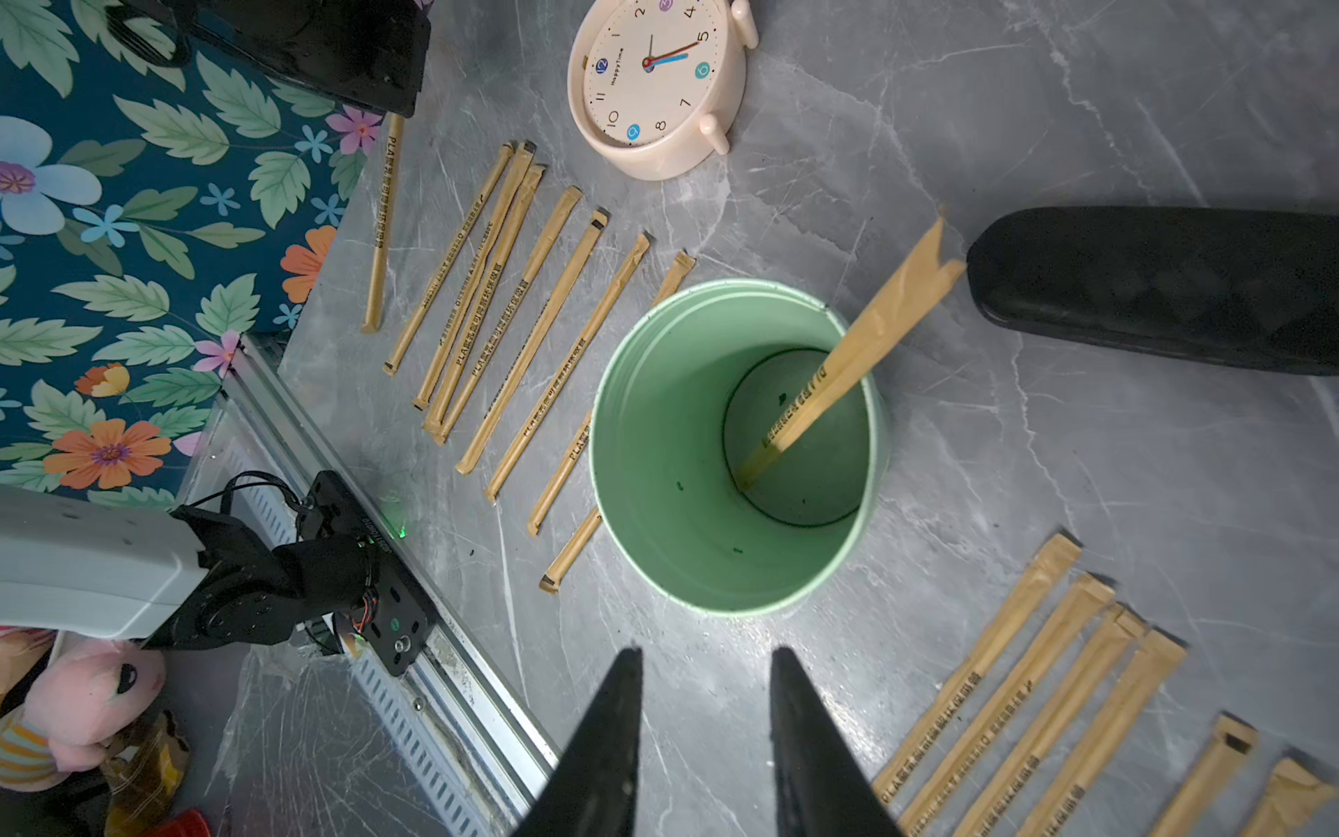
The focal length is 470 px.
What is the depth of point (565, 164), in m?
0.383
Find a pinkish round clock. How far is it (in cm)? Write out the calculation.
Position in the image: (653, 78)
Opposite edges: (568, 90), (743, 90)
Size in the image = 743 - 568 = 175 px
Physical size ≈ 12.7 cm
Depth = focal length * physical size / size in the image = 470 * 12.7 / 175 = 34.1 cm
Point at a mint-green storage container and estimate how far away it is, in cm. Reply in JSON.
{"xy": [653, 472], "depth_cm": 21.6}
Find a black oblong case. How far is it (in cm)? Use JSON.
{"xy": [1159, 291], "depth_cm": 20.6}
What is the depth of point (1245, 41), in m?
0.226
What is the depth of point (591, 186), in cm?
37.2
